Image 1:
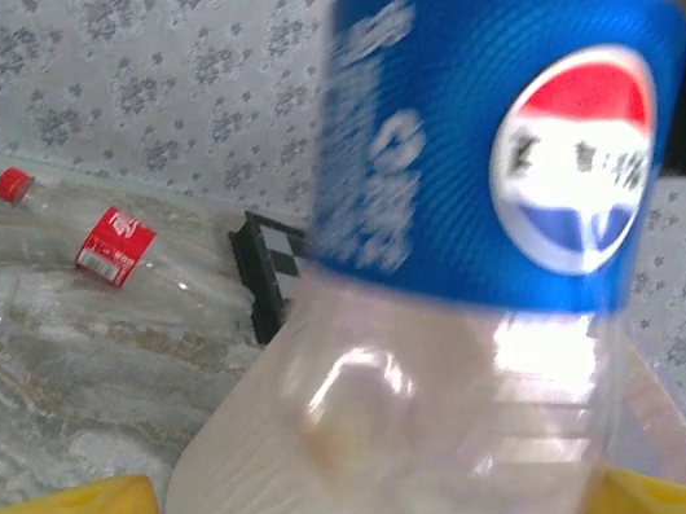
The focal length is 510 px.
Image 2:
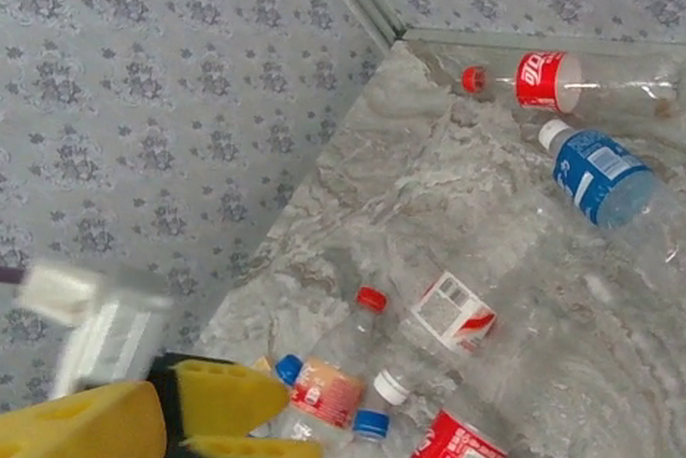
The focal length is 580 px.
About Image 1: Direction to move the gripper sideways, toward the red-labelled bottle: left.
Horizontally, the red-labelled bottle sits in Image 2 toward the right.
